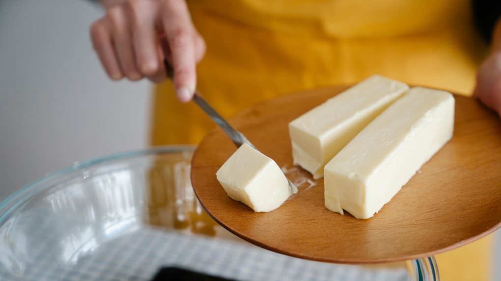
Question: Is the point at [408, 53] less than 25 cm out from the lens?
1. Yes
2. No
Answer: 2. No

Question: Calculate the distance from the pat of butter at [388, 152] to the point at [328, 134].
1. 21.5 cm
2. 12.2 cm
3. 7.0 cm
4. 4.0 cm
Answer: 4. 4.0 cm

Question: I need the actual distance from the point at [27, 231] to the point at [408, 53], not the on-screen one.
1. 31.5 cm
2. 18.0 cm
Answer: 1. 31.5 cm

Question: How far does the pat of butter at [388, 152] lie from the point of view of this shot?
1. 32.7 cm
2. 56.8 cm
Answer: 1. 32.7 cm

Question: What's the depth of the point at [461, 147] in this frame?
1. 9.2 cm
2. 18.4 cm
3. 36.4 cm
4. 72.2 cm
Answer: 3. 36.4 cm

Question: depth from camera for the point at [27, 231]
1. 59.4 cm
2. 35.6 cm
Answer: 2. 35.6 cm

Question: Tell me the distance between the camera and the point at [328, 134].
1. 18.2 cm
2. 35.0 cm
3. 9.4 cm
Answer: 2. 35.0 cm

